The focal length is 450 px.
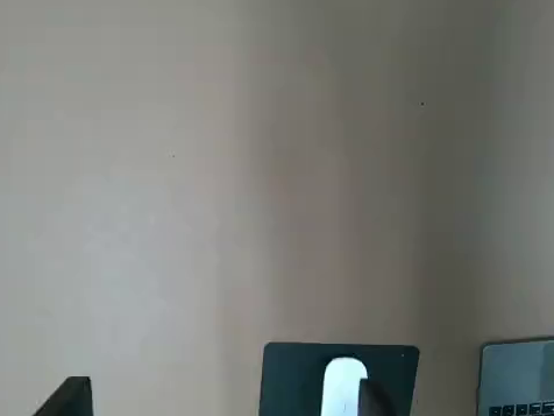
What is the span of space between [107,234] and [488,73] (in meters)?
0.488

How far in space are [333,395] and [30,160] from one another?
0.464 meters

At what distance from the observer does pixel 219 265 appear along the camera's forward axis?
0.545m

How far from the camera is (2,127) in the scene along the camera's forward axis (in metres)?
0.493

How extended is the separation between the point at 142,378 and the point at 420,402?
0.373 m

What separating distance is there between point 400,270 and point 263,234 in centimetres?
18.1

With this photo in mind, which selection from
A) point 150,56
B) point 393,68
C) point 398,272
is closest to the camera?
point 150,56

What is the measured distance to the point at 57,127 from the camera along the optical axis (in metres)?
0.500

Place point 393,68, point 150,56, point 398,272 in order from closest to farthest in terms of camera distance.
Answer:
point 150,56
point 393,68
point 398,272

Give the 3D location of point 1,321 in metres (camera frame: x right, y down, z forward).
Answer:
(-0.334, 0.137, 0.520)

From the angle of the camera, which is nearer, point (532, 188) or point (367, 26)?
point (367, 26)

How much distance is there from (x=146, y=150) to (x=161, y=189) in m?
0.047

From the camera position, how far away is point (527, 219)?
58.8 cm

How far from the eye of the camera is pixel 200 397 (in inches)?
22.24

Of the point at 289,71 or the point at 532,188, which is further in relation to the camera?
the point at 532,188

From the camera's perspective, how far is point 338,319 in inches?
22.60

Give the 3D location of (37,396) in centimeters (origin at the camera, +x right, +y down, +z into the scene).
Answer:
(-30.3, 23.8, 53.8)

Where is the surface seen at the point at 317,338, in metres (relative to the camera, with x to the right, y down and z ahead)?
(0.051, 0.168, 0.574)

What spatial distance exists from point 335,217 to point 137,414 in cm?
35.7

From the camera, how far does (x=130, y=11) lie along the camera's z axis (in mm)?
495

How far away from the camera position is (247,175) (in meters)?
0.535

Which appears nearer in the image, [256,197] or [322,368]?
[256,197]

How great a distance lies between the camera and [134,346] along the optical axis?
1.788ft
